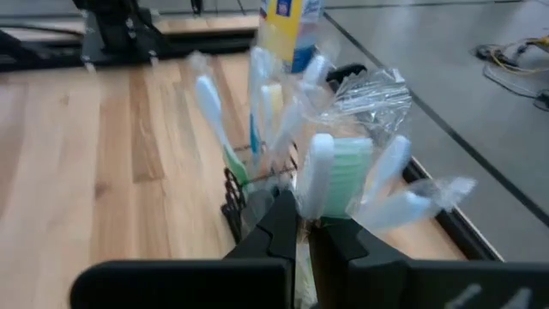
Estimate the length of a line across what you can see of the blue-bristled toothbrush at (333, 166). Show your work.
Physical span: about 2.3 cm
Edges: (325, 215), (339, 138)
Span in pixels = sqrt((339 - 325)^2 + (215 - 138)^2) = 78 px
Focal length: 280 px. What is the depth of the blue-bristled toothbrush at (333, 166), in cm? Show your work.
Distance from the camera = focal length * physical span / span in pixels = 280 * 2.3 / 78 = 8.3 cm
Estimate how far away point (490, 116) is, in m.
2.078
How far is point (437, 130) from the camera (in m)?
1.893
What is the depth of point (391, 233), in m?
0.341
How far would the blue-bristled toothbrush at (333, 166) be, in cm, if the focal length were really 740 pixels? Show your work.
Distance from the camera = focal length * physical span / span in pixels = 740 * 2.3 / 78 = 21.8 cm
